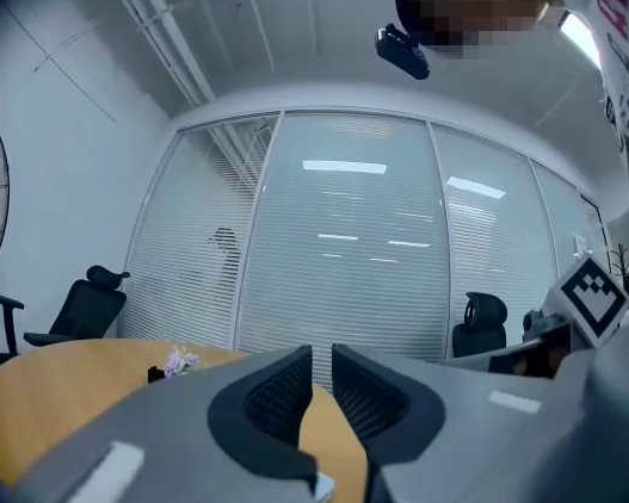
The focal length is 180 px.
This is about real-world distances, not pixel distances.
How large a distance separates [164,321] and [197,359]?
80.2 cm

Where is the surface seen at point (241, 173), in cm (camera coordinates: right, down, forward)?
(-47.9, -51.6, 109.6)

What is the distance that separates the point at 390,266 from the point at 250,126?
4.690ft

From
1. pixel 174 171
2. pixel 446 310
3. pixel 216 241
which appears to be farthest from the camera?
pixel 174 171

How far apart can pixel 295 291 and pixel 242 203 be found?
2.013 feet

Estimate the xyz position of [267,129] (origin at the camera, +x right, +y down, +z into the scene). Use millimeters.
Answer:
(-351, -916, 1187)

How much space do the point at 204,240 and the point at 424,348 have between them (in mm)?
1352

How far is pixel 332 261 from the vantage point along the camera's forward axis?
89.2 cm

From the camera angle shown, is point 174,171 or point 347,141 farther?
point 174,171

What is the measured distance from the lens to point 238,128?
1.239 meters

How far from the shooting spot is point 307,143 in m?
1.101

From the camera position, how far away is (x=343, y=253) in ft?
2.944

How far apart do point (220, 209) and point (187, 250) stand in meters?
0.330

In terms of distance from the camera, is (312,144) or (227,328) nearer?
(227,328)

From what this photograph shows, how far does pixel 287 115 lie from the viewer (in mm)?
1203

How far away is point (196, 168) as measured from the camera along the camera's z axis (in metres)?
1.174

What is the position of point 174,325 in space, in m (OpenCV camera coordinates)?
(-0.848, 0.441, 0.883)

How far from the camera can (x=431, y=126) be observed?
105.5 centimetres

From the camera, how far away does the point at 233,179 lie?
1.092 meters

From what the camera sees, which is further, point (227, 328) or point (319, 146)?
point (319, 146)

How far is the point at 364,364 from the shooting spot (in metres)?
0.078

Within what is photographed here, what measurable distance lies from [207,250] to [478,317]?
1.416 m

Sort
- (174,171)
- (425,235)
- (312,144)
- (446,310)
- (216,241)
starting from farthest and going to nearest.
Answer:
(174,171) > (312,144) > (216,241) > (425,235) > (446,310)
